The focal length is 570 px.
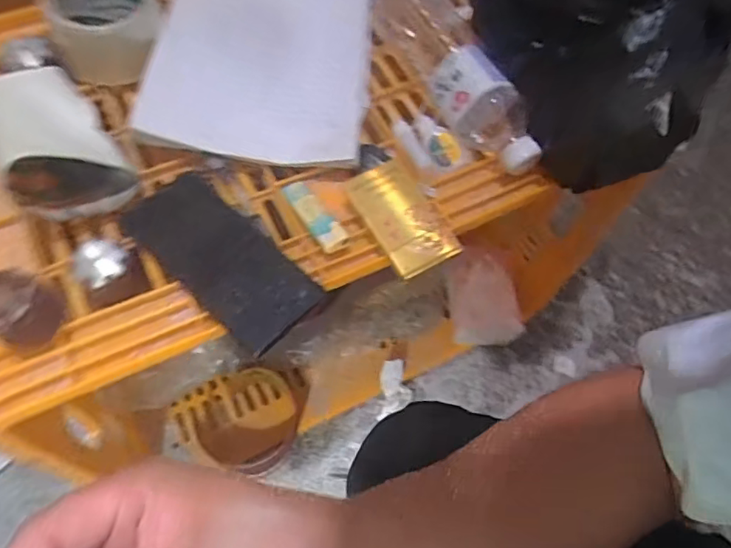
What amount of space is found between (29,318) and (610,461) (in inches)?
14.37

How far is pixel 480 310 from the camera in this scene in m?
0.880

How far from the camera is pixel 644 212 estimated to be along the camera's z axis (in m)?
1.004

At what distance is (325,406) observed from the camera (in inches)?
33.83

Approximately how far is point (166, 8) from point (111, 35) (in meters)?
0.133

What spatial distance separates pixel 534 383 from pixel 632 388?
0.587 m

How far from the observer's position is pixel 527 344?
36.63 inches

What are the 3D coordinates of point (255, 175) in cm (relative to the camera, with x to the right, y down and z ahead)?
(-9.6, -8.6, 50.1)

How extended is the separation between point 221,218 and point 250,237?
0.029 meters

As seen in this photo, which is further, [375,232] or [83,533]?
[375,232]

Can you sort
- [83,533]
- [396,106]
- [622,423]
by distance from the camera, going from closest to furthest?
[83,533] < [622,423] < [396,106]

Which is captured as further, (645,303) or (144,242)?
(645,303)

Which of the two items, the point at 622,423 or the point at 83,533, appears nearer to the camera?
the point at 83,533

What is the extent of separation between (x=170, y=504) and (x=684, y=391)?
0.803ft

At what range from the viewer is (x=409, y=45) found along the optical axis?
579 mm

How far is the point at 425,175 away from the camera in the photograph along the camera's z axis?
50.7 cm

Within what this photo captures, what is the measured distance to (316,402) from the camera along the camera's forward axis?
856 mm

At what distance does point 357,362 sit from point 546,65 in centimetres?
54.1

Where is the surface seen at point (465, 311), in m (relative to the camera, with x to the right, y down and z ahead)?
(0.153, 0.057, 0.881)

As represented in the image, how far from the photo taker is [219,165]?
0.495 metres

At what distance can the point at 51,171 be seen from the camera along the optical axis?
44.1cm

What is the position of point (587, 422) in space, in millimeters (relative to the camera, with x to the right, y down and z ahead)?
(122, 81, 316)

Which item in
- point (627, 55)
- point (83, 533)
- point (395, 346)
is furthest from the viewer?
point (395, 346)
